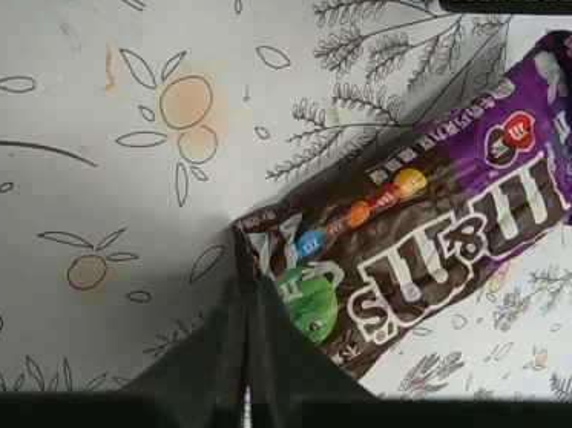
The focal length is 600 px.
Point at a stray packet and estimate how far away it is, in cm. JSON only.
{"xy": [367, 253], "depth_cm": 15.0}
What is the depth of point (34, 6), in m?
0.109
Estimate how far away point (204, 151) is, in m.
0.137
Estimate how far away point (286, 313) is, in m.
0.117
